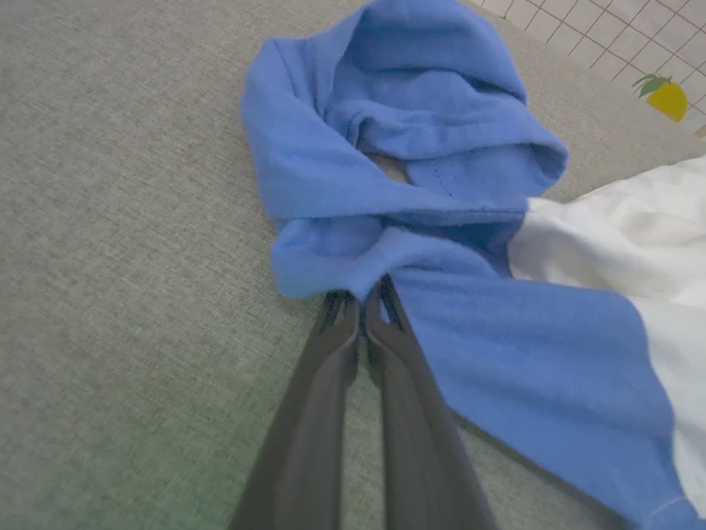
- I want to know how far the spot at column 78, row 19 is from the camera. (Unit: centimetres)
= 15.9
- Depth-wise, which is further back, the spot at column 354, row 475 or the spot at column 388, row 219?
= spot at column 388, row 219
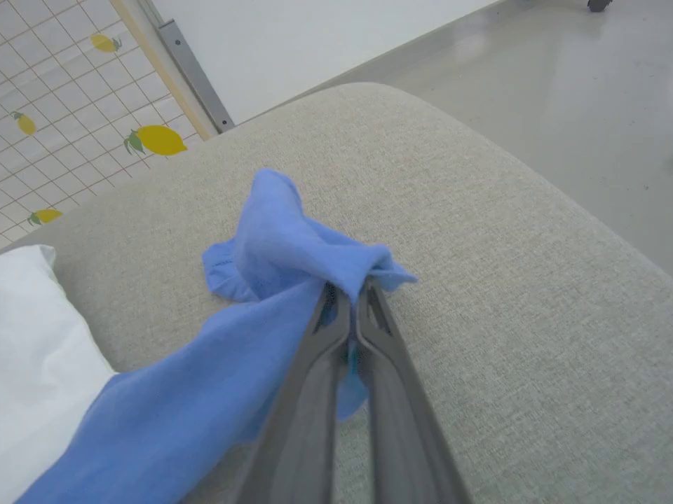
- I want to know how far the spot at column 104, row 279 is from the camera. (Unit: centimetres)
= 25.8
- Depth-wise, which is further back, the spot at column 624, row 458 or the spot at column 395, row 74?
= spot at column 395, row 74
